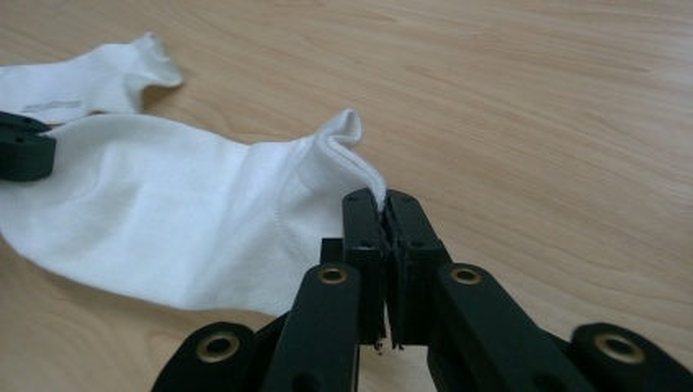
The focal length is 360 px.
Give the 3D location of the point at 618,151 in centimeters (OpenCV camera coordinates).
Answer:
(14.6, -2.4, 18.7)

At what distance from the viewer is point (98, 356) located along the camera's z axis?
0.150 m

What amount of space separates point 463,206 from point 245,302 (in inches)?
4.38

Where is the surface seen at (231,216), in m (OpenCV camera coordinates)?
(-0.047, 0.008, 0.147)

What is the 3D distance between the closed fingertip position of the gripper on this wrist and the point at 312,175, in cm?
2.8

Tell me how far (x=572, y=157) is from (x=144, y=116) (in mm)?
216

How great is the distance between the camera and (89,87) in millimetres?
261

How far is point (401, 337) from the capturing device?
0.256ft

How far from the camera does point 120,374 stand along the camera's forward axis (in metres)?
0.145

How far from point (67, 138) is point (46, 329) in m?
0.088

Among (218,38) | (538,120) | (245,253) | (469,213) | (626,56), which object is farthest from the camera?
(218,38)

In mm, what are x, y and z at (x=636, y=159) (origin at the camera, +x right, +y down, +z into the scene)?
(152, -20, 183)

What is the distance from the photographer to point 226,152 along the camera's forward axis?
16.7 centimetres

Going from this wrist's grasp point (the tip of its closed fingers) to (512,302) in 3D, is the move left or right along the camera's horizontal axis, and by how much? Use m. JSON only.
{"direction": "right", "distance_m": 0.021}

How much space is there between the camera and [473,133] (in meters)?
0.205

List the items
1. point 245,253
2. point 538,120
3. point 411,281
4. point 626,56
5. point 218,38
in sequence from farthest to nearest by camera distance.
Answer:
point 218,38, point 626,56, point 538,120, point 245,253, point 411,281

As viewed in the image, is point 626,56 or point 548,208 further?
point 626,56

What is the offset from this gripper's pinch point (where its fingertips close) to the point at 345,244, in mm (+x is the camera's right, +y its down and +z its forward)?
(-9, 2, -33)

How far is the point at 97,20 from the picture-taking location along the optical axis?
333mm

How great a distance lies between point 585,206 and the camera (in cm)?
17.0

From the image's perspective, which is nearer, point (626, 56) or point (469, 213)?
point (469, 213)

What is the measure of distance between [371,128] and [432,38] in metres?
0.104

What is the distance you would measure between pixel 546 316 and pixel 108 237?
0.181m

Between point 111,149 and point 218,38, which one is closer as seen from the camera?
point 111,149

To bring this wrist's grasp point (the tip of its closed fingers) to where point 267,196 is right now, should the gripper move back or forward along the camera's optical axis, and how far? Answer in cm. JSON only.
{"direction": "forward", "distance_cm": 2.6}

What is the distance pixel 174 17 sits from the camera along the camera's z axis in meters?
0.322

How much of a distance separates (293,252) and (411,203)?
0.048 metres
